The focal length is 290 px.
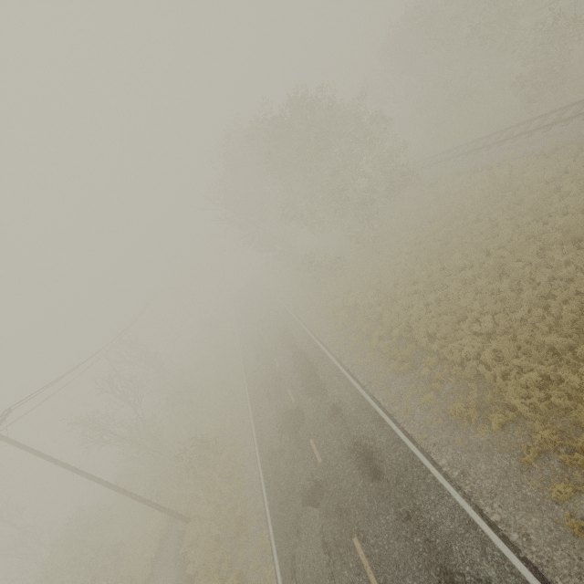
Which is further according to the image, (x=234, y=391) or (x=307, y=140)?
(x=234, y=391)

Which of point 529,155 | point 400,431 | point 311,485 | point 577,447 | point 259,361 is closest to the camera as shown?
point 577,447

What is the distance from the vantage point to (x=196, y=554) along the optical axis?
606 inches

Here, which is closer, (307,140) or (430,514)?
(430,514)

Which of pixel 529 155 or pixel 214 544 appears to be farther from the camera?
pixel 529 155

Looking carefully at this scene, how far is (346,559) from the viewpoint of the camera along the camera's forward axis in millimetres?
9922

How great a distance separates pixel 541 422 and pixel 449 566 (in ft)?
15.4

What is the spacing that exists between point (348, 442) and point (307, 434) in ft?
9.41

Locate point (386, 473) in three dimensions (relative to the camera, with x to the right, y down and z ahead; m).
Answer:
(3.56, 6.83, 11.02)

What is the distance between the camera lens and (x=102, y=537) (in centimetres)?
2484

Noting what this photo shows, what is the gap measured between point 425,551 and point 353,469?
3.81m

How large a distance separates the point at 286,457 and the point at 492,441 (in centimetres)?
995

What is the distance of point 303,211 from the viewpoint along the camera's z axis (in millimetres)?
27359

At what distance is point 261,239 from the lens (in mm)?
31016

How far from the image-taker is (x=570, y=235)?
474 inches

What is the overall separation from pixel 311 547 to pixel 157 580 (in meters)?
12.7

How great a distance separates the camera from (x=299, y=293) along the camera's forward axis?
31484 millimetres

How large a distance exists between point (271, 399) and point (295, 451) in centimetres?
564

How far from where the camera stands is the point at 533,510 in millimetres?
7711

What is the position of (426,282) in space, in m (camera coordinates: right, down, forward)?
(7.84, -0.56, 17.02)

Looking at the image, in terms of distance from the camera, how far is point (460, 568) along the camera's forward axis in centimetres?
780

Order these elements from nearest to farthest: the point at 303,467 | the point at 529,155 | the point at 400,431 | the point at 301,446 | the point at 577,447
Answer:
the point at 577,447, the point at 400,431, the point at 303,467, the point at 301,446, the point at 529,155
